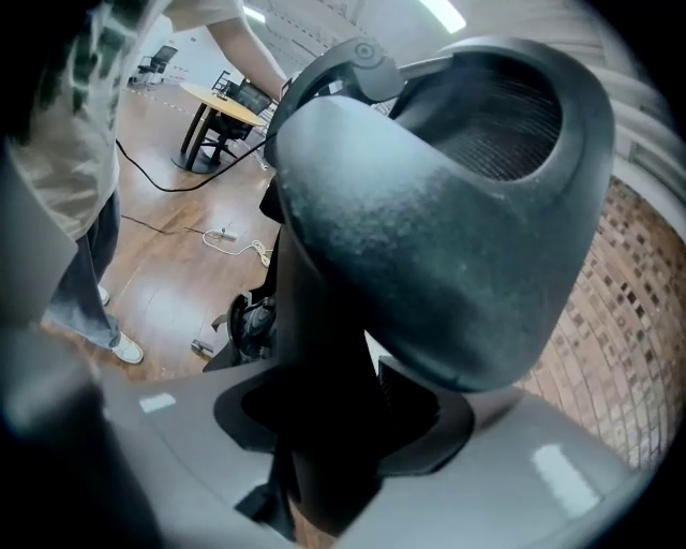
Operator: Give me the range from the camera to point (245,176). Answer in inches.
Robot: About 70.9 inches from the camera.
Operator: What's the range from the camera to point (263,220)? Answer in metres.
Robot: Roughly 1.609 metres.
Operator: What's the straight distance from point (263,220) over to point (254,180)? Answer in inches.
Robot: Best guess: 34.2 inches.
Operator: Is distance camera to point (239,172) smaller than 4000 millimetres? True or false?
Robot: True.
